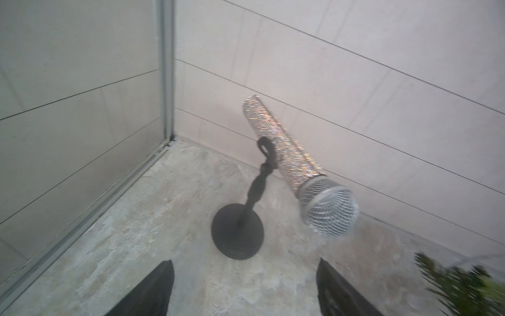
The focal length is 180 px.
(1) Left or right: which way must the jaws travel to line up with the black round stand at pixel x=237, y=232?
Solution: Hmm, left.
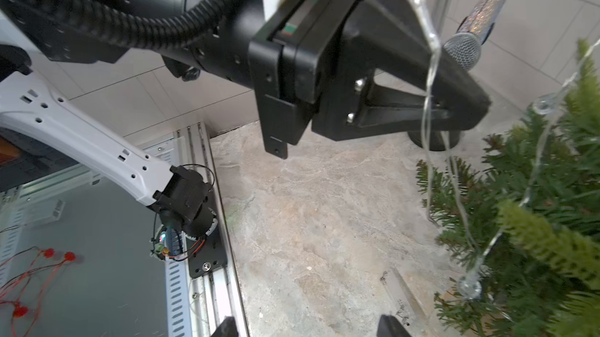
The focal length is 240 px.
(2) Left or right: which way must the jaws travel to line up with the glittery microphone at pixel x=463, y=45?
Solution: Hmm, right.
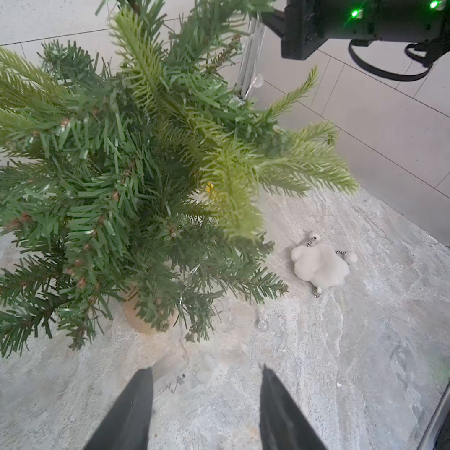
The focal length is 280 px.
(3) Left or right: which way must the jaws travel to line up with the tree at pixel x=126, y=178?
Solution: Hmm, left.
